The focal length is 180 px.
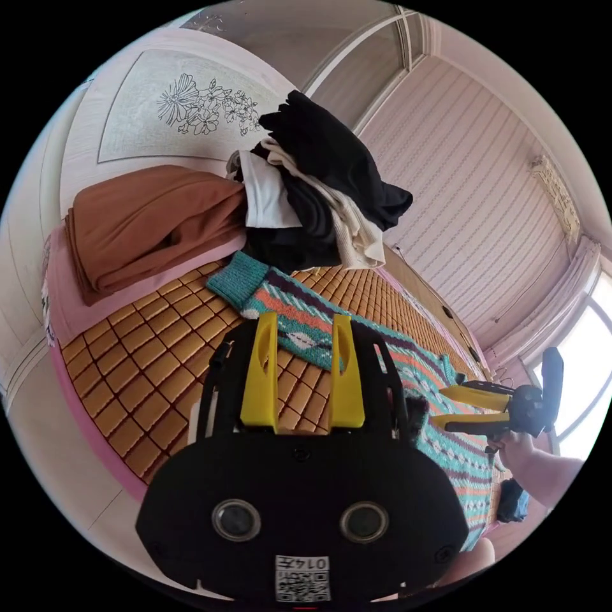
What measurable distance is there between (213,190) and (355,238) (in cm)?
23.6

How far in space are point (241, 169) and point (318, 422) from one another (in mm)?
397

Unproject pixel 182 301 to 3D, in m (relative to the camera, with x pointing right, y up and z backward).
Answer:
(-0.189, 0.016, -0.228)

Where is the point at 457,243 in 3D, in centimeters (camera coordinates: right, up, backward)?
(139.0, 64.2, -127.1)

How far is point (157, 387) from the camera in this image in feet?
0.472

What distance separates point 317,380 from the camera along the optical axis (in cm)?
26.0

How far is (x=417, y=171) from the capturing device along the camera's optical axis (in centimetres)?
110.7

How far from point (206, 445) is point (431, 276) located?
197.7 cm

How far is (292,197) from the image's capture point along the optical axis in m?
0.245

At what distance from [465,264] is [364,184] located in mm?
1843

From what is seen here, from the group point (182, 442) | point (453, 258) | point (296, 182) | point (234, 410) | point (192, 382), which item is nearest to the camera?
point (234, 410)

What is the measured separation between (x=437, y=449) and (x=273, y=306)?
0.450m

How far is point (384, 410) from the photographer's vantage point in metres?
0.063

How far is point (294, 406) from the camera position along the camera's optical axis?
21.5 centimetres

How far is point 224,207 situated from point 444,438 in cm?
63.6

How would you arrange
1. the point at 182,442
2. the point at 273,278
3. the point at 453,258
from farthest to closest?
the point at 453,258, the point at 273,278, the point at 182,442

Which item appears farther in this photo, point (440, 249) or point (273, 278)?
point (440, 249)

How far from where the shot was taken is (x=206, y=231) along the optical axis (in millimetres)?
223

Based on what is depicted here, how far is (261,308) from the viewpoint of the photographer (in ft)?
0.907

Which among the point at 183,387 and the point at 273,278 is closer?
the point at 183,387

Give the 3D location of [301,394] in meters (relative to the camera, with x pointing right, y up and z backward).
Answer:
(-0.010, -0.113, -0.232)

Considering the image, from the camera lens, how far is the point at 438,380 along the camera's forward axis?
1.444 feet

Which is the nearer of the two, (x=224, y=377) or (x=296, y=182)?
(x=224, y=377)
